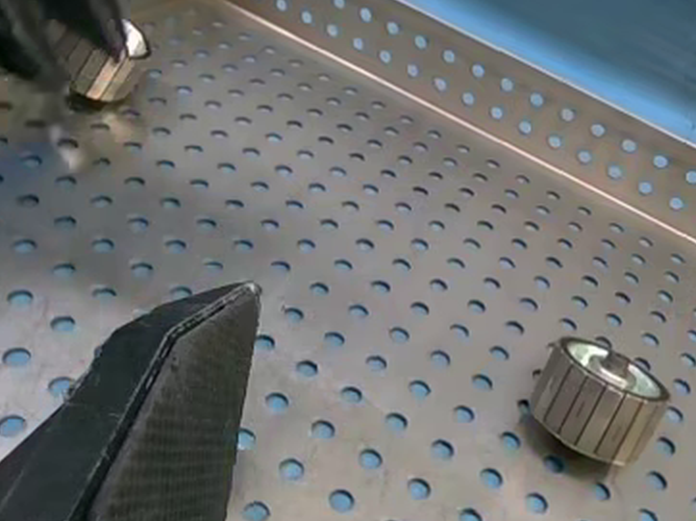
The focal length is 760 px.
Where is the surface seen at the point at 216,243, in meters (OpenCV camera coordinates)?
(-0.041, -0.005, 0.248)

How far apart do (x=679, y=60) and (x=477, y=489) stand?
380 mm

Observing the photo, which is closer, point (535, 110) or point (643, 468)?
point (643, 468)

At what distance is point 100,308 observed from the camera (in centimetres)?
21.7

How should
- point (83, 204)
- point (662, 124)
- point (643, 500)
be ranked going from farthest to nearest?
point (662, 124) → point (83, 204) → point (643, 500)

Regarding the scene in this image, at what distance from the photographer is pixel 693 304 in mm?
284

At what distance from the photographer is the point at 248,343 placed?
0.331 feet

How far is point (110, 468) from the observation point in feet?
0.215

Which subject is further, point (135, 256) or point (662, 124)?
point (662, 124)

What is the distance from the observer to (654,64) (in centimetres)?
45.6

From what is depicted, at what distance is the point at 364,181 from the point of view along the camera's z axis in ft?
0.965

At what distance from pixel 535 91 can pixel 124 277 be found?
19.7 centimetres

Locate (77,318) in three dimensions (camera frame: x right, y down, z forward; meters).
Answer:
(-0.072, 0.016, 0.213)

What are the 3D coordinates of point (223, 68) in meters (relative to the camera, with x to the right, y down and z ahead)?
(-0.053, -0.084, 0.335)

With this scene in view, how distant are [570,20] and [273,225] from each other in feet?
1.009

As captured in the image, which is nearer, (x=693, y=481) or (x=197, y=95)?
(x=693, y=481)

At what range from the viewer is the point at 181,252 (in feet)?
0.790

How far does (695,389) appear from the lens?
9.76 inches

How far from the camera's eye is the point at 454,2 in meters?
0.452

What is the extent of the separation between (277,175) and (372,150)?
4.9 cm

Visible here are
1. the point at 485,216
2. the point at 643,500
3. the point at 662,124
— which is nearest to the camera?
the point at 643,500

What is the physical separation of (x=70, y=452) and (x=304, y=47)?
12.73 inches
